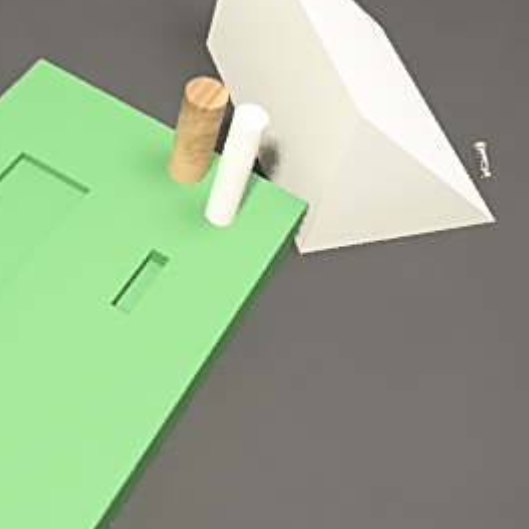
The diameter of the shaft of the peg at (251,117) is 12 millimeters.
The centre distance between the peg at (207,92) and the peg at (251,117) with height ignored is 26 millimeters.
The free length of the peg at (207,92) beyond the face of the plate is 45 millimeters.
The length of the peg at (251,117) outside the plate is 57 millimeters.
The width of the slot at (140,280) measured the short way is 8 millimeters.
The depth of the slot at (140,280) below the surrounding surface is 7 millimeters.
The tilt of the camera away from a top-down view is 38 deg.
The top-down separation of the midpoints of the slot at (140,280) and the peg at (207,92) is 61 millimeters.
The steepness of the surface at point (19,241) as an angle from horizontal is 0 deg.
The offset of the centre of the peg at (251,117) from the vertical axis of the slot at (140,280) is 48 millimeters.
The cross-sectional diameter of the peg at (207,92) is 17 millimeters.
